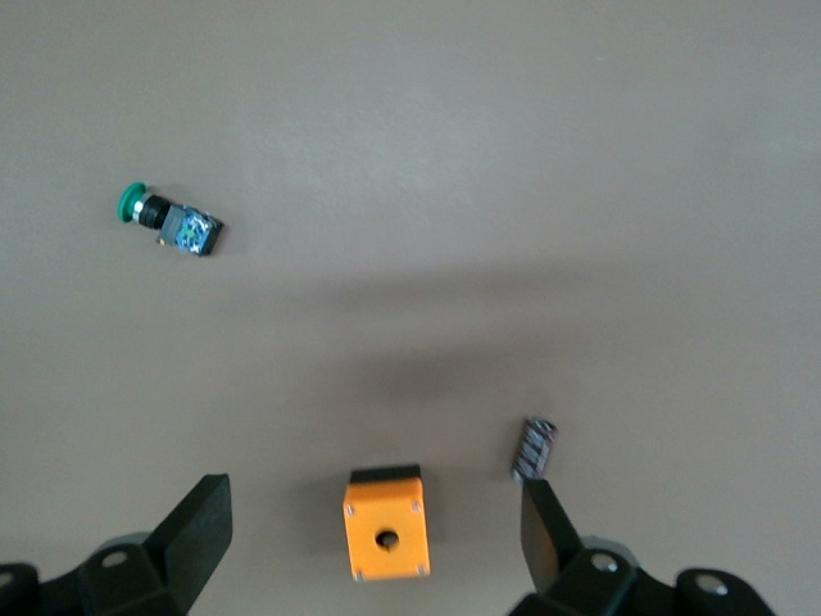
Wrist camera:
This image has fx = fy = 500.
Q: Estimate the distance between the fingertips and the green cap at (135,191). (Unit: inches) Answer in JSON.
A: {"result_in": 14.8}
